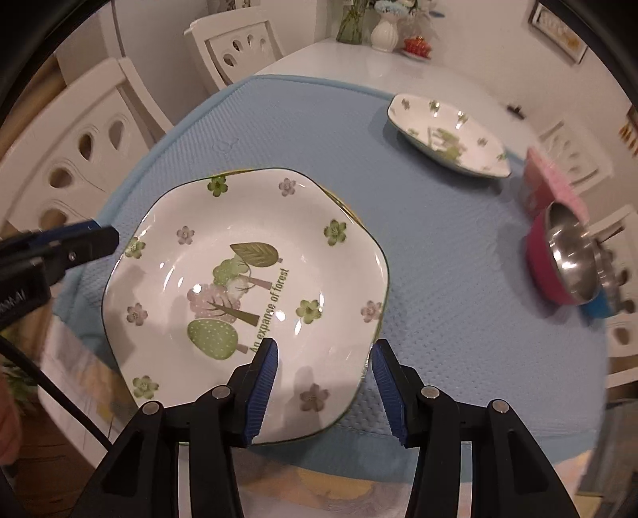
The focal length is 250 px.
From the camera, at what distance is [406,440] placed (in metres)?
0.06

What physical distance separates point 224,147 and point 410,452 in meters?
0.34

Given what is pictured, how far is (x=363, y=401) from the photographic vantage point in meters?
0.16

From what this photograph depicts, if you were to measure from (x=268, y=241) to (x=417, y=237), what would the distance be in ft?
0.43

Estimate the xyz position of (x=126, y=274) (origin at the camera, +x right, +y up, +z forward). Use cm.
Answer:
(-13.8, 0.4, 13.5)

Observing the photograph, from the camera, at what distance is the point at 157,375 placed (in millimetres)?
125

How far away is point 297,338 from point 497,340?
17.9 cm

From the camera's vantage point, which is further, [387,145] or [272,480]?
[387,145]

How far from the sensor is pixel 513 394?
6.19 inches

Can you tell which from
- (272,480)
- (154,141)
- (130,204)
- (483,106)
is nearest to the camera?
(272,480)

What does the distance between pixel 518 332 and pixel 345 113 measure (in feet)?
1.09

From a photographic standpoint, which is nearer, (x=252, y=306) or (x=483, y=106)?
(x=252, y=306)

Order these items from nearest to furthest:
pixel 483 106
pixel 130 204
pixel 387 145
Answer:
pixel 130 204
pixel 387 145
pixel 483 106

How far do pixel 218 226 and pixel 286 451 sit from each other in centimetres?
17.3

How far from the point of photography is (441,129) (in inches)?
11.16

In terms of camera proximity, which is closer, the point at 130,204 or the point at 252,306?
the point at 252,306

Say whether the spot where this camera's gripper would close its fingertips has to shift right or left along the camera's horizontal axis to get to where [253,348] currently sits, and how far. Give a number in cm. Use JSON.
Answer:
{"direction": "left", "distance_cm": 4.5}

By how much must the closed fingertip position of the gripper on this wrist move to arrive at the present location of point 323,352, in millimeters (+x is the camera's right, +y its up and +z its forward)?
(1, -10, 22)

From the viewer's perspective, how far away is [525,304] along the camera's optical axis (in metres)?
0.19

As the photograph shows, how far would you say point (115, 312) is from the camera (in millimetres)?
122

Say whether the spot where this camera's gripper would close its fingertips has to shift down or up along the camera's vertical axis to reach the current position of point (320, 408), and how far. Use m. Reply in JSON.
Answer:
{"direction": "down", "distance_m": 0.037}

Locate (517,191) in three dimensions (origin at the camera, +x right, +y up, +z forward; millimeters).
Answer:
(288, 129, 253)

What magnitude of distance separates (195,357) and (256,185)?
0.430 feet

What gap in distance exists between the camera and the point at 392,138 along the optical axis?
25.9cm

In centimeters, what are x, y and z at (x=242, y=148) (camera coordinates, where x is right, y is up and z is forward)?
(-8.6, 14.7, 23.5)

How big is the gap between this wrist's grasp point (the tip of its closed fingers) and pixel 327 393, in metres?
0.03

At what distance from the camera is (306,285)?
6.82 inches
